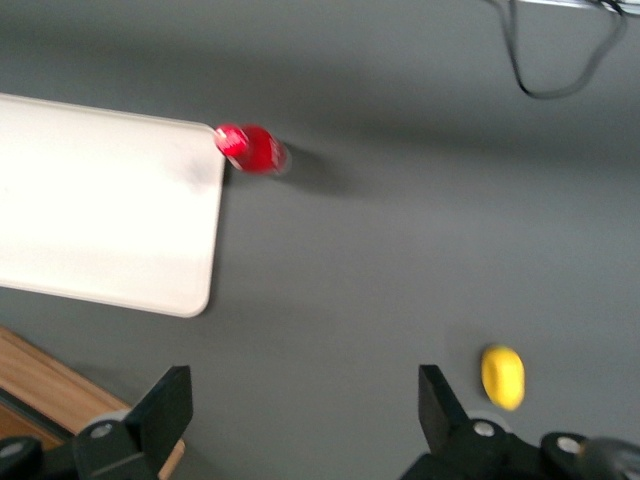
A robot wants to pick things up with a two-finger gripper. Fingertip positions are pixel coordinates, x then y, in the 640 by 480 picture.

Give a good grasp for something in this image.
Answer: [[479, 393], [522, 353]]

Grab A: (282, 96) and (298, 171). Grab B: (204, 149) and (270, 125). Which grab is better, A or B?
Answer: B

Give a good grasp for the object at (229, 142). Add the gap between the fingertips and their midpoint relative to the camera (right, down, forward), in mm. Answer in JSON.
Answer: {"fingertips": [[228, 107], [256, 183]], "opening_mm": 79, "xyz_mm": [-81, -94, 383]}

